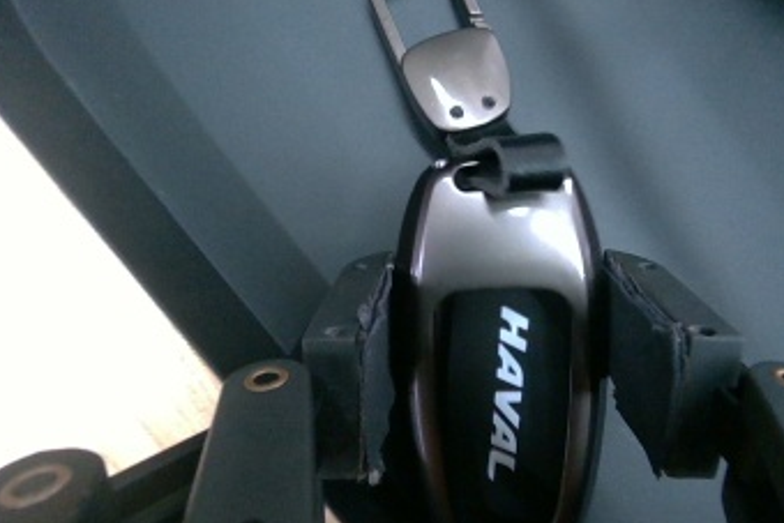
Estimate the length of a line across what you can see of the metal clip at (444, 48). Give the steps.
True span ≈ 2.2 cm
Edges: (398, 68), (489, 30)
Span in pixels = √((489 - 398)² + (68 - 30)²) = 99 px
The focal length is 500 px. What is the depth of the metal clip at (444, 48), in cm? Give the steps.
Depth = focal length × true span / span in pixels = 500 × 2.2 / 99 = 11.1 cm
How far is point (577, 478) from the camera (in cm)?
8.6
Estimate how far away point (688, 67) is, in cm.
11.6
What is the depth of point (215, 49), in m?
0.108
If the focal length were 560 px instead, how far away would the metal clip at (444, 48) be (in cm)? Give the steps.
Depth = focal length × true span / span in pixels = 560 × 2.2 / 99 = 12.4 cm
